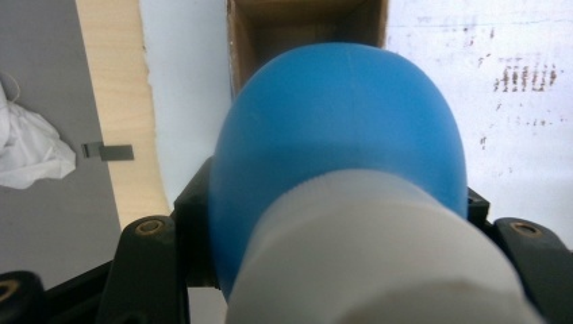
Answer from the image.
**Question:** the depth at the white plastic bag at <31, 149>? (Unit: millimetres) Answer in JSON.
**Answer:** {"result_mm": 1048}

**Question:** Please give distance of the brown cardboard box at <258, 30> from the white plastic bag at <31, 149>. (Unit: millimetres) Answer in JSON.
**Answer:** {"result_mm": 1152}

